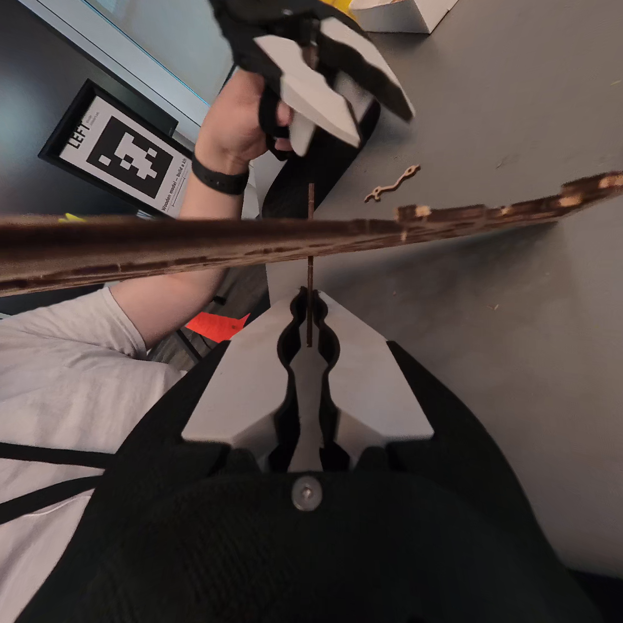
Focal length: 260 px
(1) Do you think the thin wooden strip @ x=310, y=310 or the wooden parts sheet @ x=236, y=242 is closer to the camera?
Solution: the wooden parts sheet
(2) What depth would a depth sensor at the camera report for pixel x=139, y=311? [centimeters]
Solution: approx. 37.2 cm
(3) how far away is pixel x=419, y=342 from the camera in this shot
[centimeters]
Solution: approx. 14.5 cm
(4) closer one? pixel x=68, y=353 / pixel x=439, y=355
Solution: pixel x=439, y=355
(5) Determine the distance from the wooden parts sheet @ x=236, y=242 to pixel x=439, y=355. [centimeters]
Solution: approx. 11.9 cm
